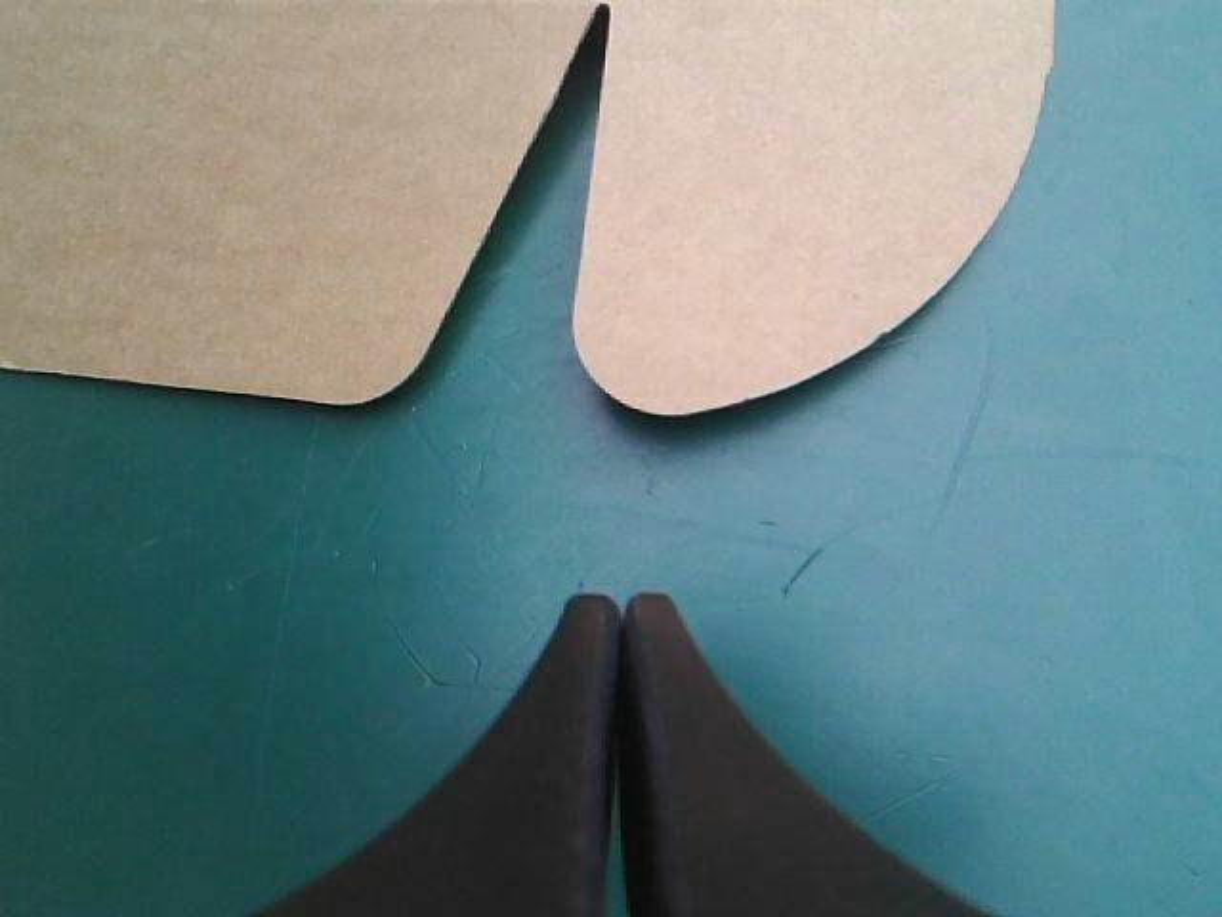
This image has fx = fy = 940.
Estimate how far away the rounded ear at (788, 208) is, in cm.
20.1
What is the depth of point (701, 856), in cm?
6.6
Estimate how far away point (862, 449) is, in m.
0.196
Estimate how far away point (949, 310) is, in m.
0.200
